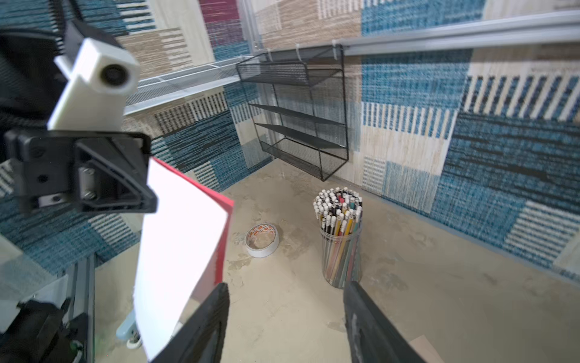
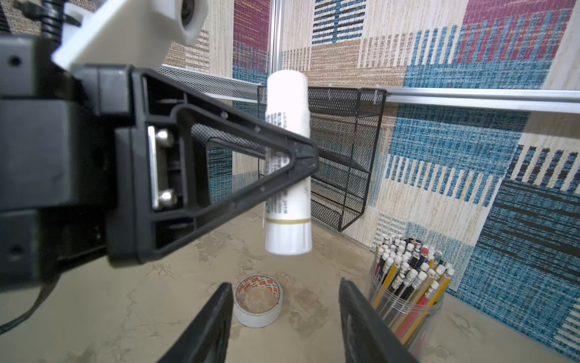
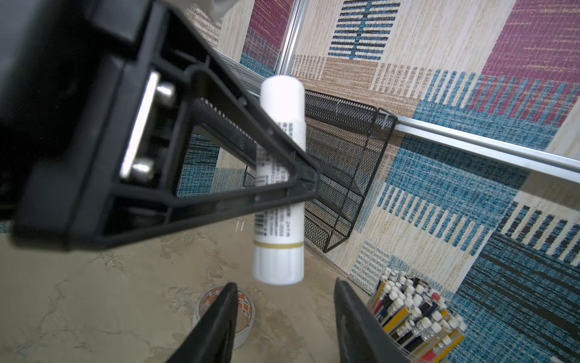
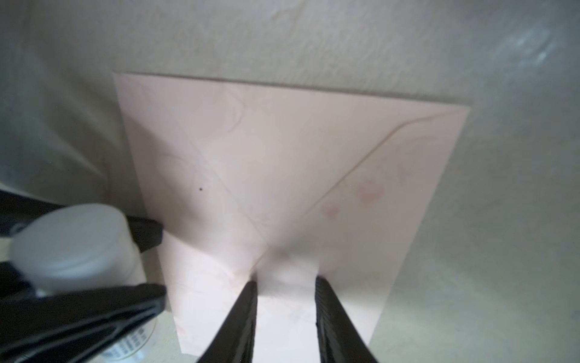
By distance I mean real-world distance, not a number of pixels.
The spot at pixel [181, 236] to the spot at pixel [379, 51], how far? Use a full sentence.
A string stretched from the spot at pixel [181, 236] to the spot at pixel [379, 51] would measure 9.4 cm.

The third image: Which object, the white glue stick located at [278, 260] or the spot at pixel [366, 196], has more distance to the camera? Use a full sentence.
From the camera's viewpoint, the farther of the white glue stick located at [278, 260] and the spot at pixel [366, 196] is the spot at pixel [366, 196].

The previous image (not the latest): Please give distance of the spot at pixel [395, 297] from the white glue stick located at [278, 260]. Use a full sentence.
distance from the spot at pixel [395, 297] to the white glue stick located at [278, 260] is roughly 18.1 cm

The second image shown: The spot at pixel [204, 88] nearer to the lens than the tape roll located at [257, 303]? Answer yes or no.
No.

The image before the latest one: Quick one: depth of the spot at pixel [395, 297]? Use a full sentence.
The distance from the camera to the spot at pixel [395, 297] is 20.7 cm.

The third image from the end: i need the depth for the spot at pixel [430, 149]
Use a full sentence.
Relative to the camera, the spot at pixel [430, 149] sits at a depth of 46.2 cm.

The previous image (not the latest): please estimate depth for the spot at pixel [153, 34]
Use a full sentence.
In camera coordinates, the spot at pixel [153, 34] has a depth of 5.3 cm.

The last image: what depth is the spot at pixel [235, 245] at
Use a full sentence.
The camera sees the spot at pixel [235, 245] at a depth of 8.6 cm.

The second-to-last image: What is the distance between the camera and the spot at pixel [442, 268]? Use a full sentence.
From where the picture was taken, the spot at pixel [442, 268] is about 43.9 cm away.

